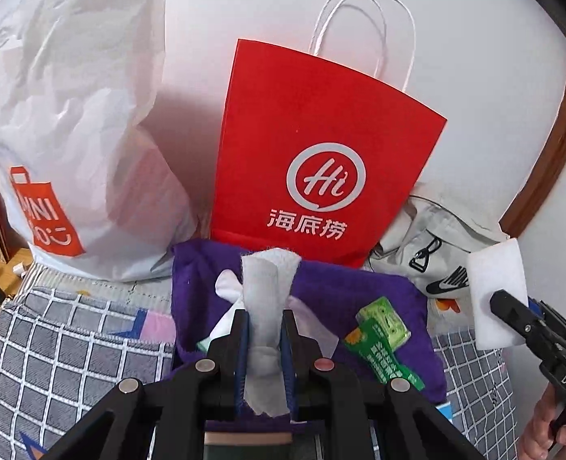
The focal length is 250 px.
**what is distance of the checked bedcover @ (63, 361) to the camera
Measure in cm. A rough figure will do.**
16 centimetres

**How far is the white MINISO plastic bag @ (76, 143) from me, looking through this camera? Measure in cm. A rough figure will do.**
12 centimetres

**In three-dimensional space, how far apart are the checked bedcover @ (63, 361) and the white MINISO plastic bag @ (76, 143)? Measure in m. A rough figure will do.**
0.23 metres

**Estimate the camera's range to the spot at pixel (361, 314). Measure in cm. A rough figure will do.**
31 centimetres

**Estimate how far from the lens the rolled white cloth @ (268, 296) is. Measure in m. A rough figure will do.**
0.10 metres

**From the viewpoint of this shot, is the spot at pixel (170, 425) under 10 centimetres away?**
yes

